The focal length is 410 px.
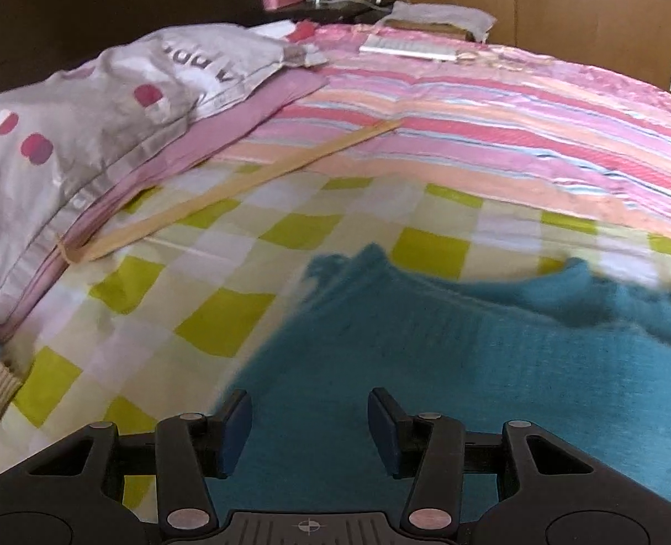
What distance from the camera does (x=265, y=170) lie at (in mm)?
451

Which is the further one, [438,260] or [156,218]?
[156,218]

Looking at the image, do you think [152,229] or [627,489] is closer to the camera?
[627,489]

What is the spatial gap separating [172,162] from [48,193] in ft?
0.537

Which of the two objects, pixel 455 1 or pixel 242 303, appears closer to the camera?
pixel 242 303

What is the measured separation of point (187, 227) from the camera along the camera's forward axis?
36.4cm

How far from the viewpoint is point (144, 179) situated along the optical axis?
422 mm

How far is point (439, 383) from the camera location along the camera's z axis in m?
0.186

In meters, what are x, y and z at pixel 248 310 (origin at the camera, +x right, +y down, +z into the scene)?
(-0.059, 0.026, 0.274)

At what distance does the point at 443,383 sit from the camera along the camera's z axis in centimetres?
18.5

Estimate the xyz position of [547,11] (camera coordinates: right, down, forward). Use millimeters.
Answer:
(981, -1203, 1425)

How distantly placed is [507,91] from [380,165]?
337 mm

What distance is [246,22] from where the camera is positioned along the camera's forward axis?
41.34 inches

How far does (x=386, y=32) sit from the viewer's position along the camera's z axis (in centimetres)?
92.2

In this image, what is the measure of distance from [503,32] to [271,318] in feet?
6.417

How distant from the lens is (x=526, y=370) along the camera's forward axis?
0.183 m

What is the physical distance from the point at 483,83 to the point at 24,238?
69.4 cm
